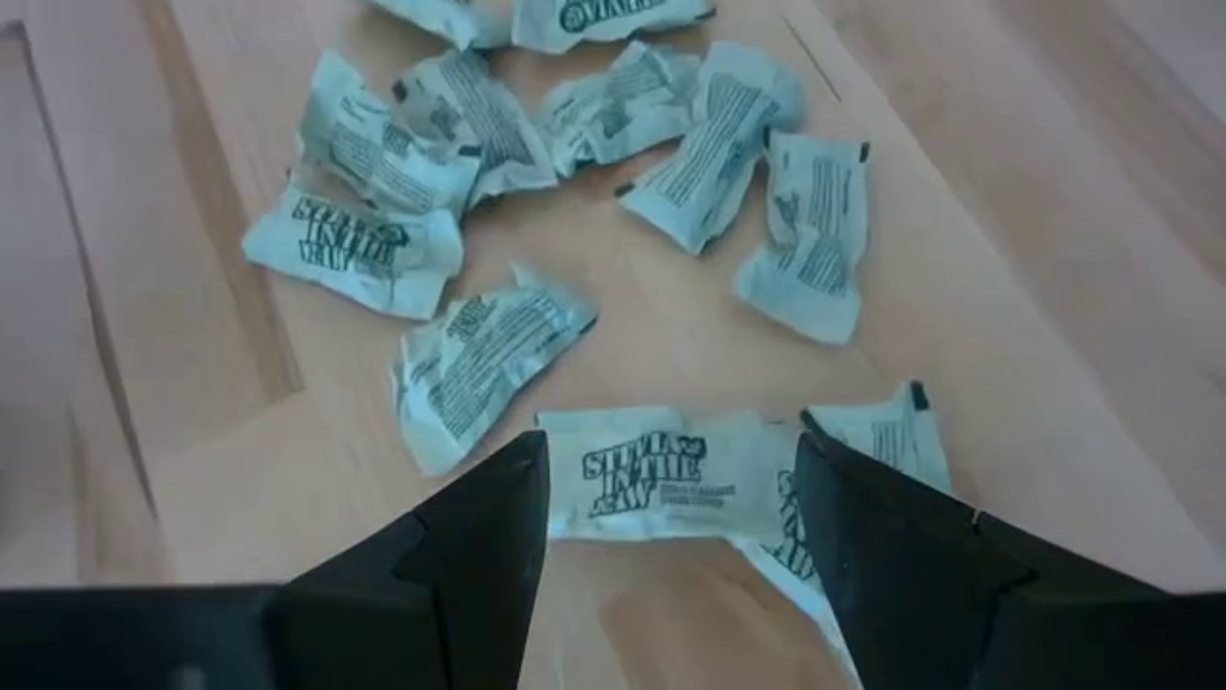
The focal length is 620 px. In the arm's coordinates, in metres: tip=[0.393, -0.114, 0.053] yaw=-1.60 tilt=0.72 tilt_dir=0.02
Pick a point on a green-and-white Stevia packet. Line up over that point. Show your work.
Green-and-white Stevia packet: pixel (686, 194)
Going straight down, the gripper lands at: (671, 486)
Offset right in the image ≈ 0.006 m
Offset up in the image ≈ 0.073 m
Image right, in the arm's axes = (cos(yaw), sin(yaw)) = (cos(-1.60), sin(-1.60)) = (-0.029, -1.000)
Image up, in the arm's axes = (-sin(yaw), cos(yaw)) = (1.000, -0.029)
Move = offset right × image right + offset up × image up = 0.006 × (-0.029, -1.000) + 0.073 × (1.000, -0.029) = (0.073, -0.008) m
Goal = tip + move = (0.393, -0.114) + (0.073, -0.008) = (0.466, -0.122) m
Length of the move = √(0.073² + (-0.008)²) = 0.073 m
Already lined up (within 0.02 m)? 0.073 ≥ 0.02, so no
